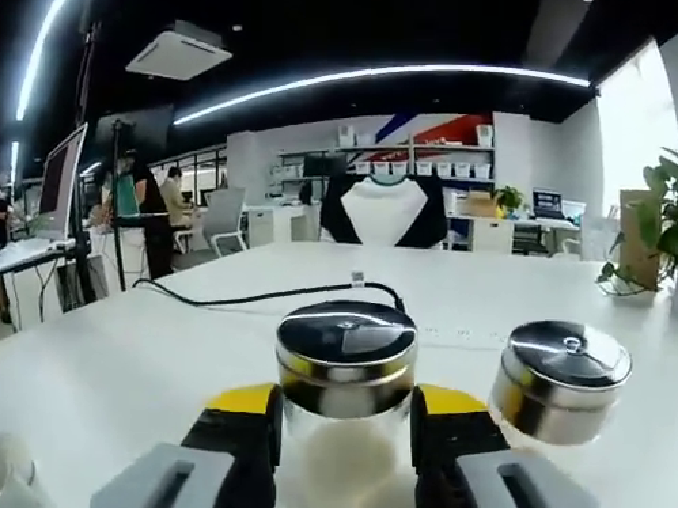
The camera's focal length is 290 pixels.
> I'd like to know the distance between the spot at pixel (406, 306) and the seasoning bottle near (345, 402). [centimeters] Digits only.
36.5
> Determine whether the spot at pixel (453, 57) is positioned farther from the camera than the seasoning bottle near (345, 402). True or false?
True
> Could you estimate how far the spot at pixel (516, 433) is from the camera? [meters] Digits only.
0.068
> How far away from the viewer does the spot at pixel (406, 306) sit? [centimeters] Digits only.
43.3
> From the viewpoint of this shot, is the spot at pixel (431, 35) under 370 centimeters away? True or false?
True
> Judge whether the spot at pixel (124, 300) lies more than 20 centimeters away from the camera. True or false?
True
